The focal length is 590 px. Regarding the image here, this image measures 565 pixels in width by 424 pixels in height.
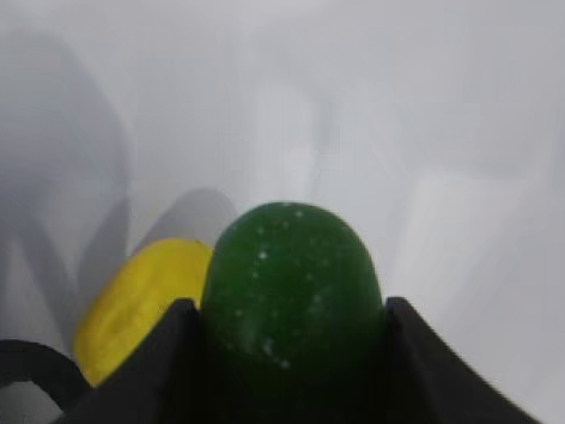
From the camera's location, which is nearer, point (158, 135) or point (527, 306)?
point (527, 306)

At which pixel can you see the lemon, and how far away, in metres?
[137,302], 0.223 metres

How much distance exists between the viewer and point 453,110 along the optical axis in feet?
0.80

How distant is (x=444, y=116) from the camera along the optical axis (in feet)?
0.80

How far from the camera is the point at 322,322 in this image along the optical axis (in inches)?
3.81

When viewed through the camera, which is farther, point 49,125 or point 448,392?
point 49,125

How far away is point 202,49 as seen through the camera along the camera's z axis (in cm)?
29.9

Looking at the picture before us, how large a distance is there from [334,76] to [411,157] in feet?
0.18

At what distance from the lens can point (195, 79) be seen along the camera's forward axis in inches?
11.61

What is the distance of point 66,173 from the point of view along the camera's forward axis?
11.85 inches

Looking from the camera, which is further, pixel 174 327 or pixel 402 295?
pixel 402 295

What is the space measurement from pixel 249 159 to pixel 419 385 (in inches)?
7.71

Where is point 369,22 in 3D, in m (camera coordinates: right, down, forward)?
(0.040, -0.087, 0.269)

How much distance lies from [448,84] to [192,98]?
4.85 inches

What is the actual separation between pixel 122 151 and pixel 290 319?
0.733 feet

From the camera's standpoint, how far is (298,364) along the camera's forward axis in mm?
96

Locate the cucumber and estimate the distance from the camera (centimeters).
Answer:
(289, 297), 9.7 centimeters

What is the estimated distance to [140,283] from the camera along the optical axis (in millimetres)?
226

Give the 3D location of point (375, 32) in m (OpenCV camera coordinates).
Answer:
(0.042, -0.081, 0.267)
